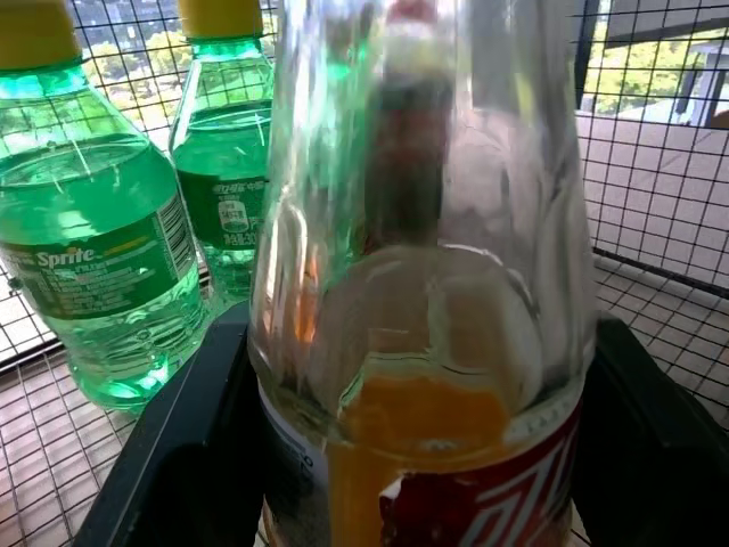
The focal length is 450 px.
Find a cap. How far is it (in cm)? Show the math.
Pixel: (206, 17)
Edges: (181, 19), (261, 19)
Apparent span = 261 − 181 = 80 px
Real span ≈ 2.7 cm
Depth = focal length × real span / apparent span = 450 × 2.7 / 80 = 15.2 cm
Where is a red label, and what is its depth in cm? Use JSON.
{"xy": [513, 501], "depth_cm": 5.8}
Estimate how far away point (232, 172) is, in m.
0.160
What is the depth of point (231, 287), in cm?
18.9
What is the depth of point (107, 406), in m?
0.178
